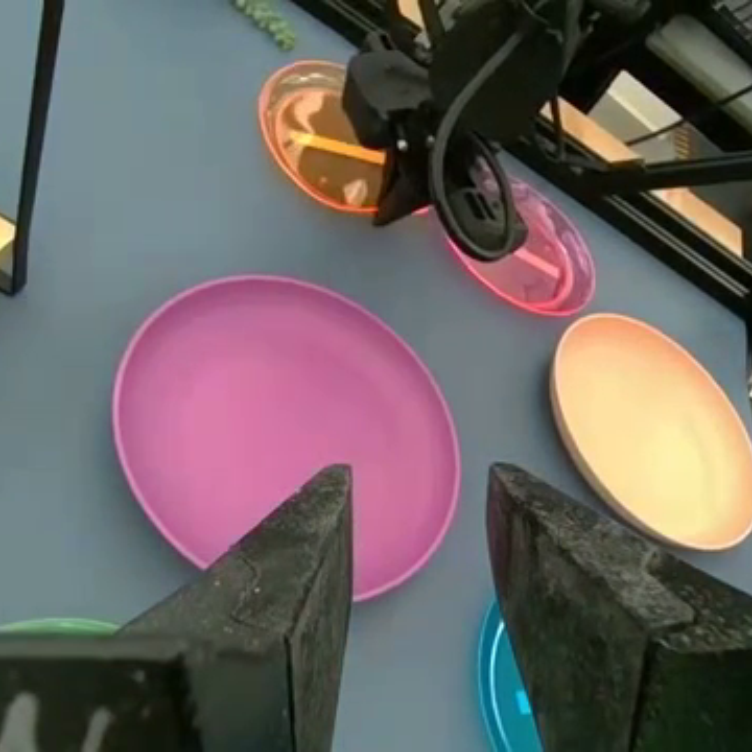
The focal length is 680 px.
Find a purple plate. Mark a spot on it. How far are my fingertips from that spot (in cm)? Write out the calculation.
Where the fingertips would meet: at (430, 500), depth ≈ 11.0 cm
Purple plate: at (289, 427), depth ≈ 38.1 cm
Ahead = object depth - fingertip depth = 38.1 - 11.0 = 27.1 cm
Right of the fingertips ≈ -5.4 cm
Down from the fingertips ≈ 0.6 cm
Distance = √(ahead² + right² + down²) = √(27.1² + (-5.4)² + 0.6²) = 27.6 cm
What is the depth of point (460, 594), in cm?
37.9
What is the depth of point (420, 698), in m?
0.34
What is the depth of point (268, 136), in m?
0.51
